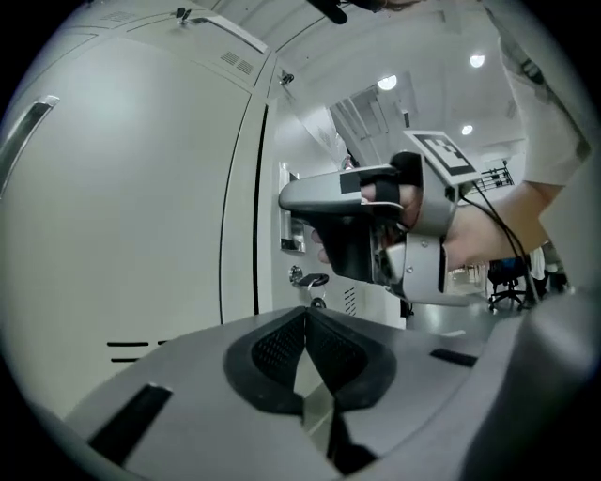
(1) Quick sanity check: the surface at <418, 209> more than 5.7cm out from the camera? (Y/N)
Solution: Y
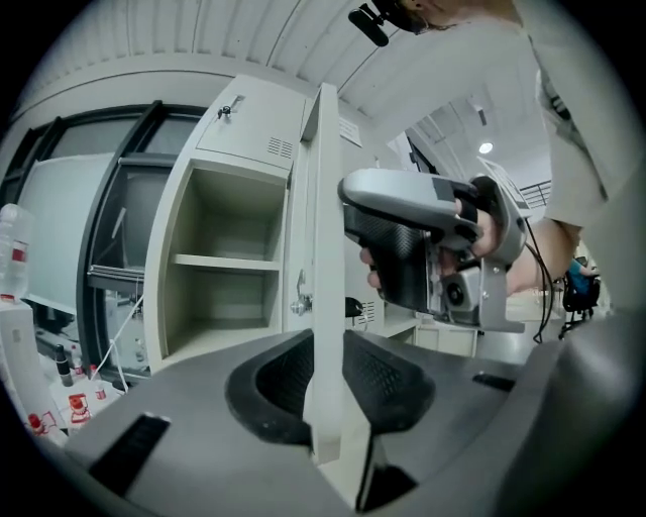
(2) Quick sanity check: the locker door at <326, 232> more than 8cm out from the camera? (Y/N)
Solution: Y
